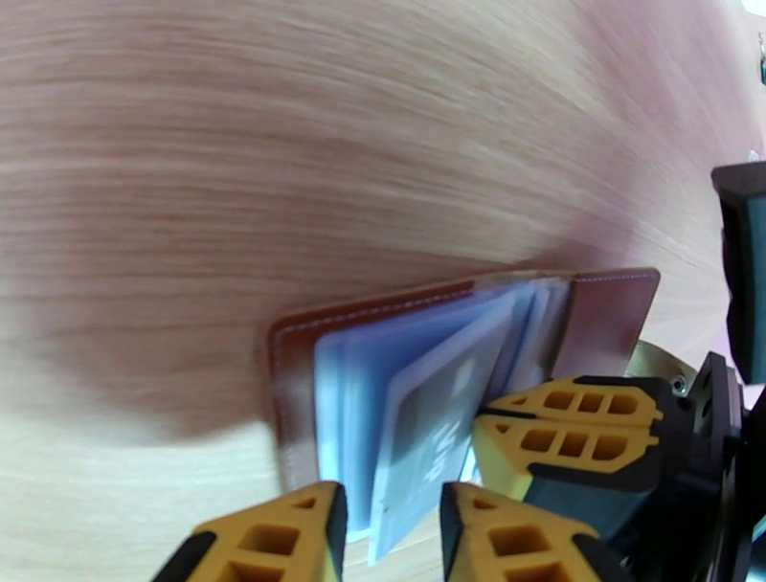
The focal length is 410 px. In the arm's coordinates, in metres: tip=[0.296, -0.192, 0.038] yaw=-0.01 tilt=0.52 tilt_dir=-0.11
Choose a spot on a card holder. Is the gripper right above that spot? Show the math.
Card holder: at (604, 303)
Going straight down, the gripper lands at: (369, 458)
Offset right in the image ≈ 0.115 m
Offset up in the image ≈ 0.009 m
Image right, in the arm's axes = (cos(yaw), sin(yaw)) = (cos(-0.01), sin(-0.01)) = (1.000, -0.010)
Image up, in the arm's axes = (-sin(yaw), cos(yaw)) = (0.010, 1.000)
Move = offset right × image right + offset up × image up = 0.115 × (1.000, -0.010) + 0.009 × (0.010, 1.000) = (0.115, 0.008) m
Target = tip + move = (0.296, -0.192) + (0.115, 0.008) = (0.411, -0.184) m
Distance to move = √(0.115² + 0.008²) = 0.115 m
Lined up (within 0.02 m)? 0.115 ≥ 0.02, so no
